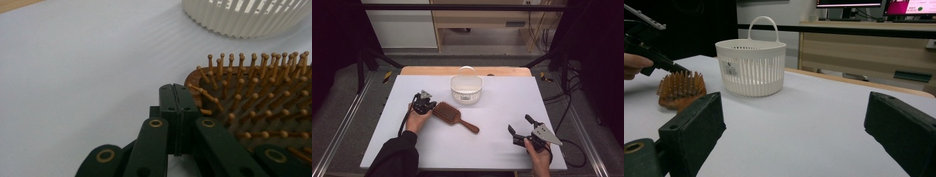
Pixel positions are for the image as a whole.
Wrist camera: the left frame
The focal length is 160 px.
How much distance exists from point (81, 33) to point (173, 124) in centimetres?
15.3

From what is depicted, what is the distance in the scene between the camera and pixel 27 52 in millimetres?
162

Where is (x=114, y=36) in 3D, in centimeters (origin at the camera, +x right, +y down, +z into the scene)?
(-4.4, -5.5, 16.9)

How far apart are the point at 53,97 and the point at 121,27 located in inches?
3.92

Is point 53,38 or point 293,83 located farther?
point 53,38

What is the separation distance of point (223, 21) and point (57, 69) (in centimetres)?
16.2

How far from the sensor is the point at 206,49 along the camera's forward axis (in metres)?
0.155

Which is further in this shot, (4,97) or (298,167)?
(4,97)

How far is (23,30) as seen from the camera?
18.0cm

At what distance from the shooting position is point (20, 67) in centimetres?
15.2

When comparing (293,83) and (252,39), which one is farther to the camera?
(252,39)

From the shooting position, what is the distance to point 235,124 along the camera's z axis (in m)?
0.093

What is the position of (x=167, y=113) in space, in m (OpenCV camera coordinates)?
(0.005, 0.012, 0.073)

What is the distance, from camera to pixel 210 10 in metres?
0.145

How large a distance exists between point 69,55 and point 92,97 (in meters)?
0.057

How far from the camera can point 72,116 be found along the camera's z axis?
12.6cm

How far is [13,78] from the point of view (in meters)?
0.146
